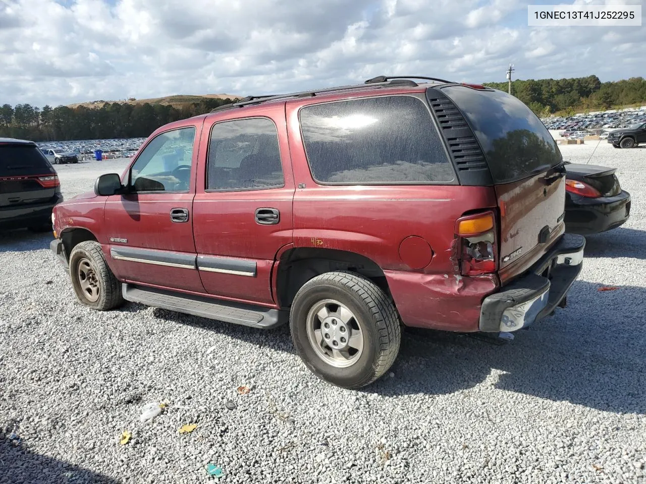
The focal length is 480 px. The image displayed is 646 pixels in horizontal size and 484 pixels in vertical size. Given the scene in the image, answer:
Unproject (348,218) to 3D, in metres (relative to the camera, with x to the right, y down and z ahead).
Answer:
(0.17, -0.15, 3.12)

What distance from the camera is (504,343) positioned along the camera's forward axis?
3.75 metres

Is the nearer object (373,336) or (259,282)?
(373,336)

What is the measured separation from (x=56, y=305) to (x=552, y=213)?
5.21m

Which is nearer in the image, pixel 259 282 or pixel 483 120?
pixel 483 120

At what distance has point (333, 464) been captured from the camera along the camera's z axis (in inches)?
104

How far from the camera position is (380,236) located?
118 inches

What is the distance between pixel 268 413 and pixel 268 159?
1.81 meters

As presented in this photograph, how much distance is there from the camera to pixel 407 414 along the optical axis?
3.06 m

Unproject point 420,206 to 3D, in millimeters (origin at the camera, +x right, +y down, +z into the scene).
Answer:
(579, -208, 2852)

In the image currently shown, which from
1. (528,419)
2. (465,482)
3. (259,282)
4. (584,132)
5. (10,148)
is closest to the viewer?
(465,482)

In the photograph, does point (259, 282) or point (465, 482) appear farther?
point (259, 282)

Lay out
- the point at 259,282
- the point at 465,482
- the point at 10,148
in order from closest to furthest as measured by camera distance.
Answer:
the point at 465,482
the point at 259,282
the point at 10,148

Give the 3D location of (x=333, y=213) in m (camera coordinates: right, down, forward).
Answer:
(0.07, -0.19, 3.19)

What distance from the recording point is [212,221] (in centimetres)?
385

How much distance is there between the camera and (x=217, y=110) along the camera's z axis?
4332 millimetres

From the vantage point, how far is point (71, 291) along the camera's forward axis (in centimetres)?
599

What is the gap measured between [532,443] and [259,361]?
206 cm

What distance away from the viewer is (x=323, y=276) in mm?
3348

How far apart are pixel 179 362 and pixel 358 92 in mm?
2533

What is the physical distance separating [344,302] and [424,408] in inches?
33.5

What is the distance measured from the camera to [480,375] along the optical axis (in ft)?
11.3

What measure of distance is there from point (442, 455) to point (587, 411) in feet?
3.35
